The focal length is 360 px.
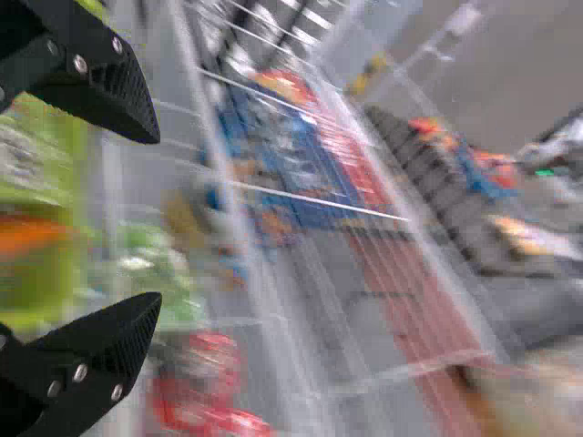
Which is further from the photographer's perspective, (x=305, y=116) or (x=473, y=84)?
(x=473, y=84)

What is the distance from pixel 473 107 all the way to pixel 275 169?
1.560m

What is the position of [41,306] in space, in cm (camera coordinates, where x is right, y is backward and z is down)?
(-19.2, -26.8, 6.8)

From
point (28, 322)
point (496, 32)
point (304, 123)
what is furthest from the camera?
point (496, 32)

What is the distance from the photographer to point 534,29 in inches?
57.82

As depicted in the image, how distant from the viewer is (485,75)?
5.276 ft

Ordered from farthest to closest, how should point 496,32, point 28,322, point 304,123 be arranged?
point 496,32
point 304,123
point 28,322

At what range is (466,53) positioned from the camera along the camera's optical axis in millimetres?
1662

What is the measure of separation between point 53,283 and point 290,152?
0.302m

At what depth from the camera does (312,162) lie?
475mm

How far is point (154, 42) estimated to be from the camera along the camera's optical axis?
51.4cm

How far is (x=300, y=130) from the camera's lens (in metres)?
0.495

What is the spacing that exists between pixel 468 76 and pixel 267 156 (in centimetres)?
156.1

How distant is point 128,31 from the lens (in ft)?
7.332

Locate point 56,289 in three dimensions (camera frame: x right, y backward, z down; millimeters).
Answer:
(-187, -278, 58)

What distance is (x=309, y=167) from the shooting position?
0.470m

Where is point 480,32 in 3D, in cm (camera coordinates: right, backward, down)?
(84.2, -162.0, -84.2)

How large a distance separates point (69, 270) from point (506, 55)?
1.826m

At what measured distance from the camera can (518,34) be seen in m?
1.510

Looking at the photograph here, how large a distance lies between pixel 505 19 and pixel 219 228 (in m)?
1.707

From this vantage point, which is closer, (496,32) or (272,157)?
(272,157)

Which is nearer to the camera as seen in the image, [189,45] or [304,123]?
[189,45]

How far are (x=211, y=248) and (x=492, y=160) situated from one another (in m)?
1.388
